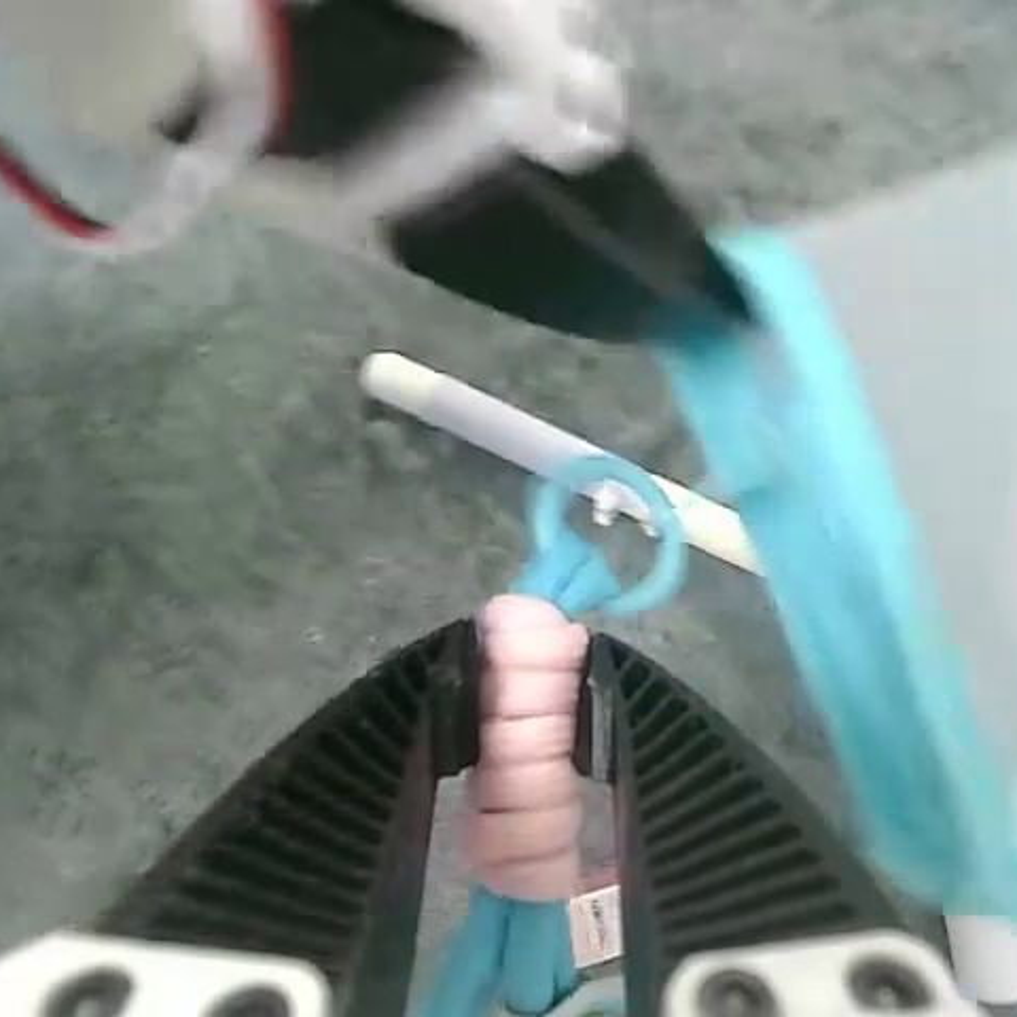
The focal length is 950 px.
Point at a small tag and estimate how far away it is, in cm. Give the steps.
Position in the image: (596, 912)
Endpoints: (593, 891), (601, 962)
Size in pixels = √((601 - 593)² + (962 - 891)²) = 71 px
Real size ≈ 1.6 cm
Distance = focal length · real size / size in pixels = 950 · 1.6 / 71 = 21.4 cm
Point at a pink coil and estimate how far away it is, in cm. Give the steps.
Position in the image: (524, 782)
Endpoints: (481, 745), (570, 749)
Size in pixels = √((570 - 481)² + (749 - 745)²) = 89 px
Real size ≈ 1.2 cm
Distance = focal length · real size / size in pixels = 950 · 1.2 / 89 = 12.8 cm
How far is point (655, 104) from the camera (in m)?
0.249
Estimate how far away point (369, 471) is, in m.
0.230
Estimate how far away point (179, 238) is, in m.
0.226
